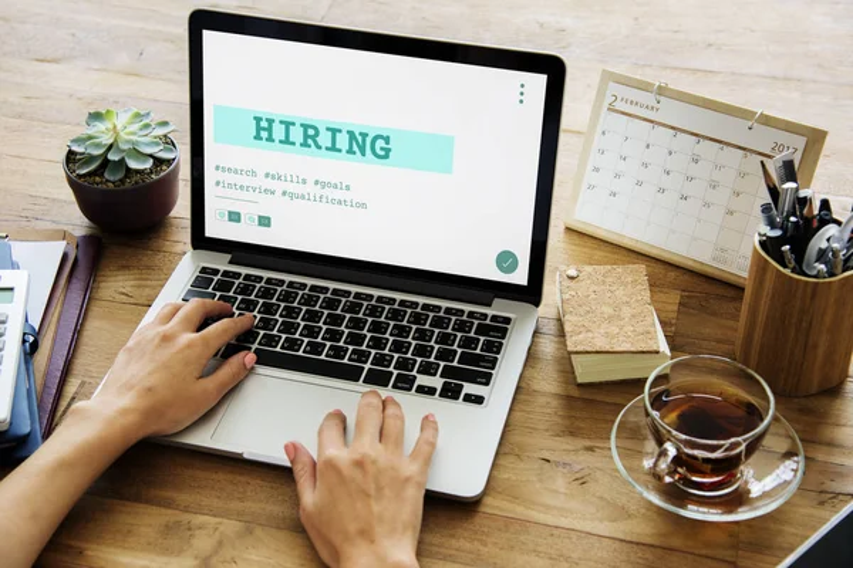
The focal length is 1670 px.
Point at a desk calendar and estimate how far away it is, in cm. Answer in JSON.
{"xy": [680, 173], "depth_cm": 143.2}
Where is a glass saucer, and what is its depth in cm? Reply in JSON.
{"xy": [734, 506], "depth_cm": 124.8}
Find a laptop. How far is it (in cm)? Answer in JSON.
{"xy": [368, 227], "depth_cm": 139.6}
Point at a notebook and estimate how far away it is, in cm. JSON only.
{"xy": [610, 323], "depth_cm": 135.4}
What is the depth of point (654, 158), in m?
1.441
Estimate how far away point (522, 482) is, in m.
1.282
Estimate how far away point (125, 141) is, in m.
1.461
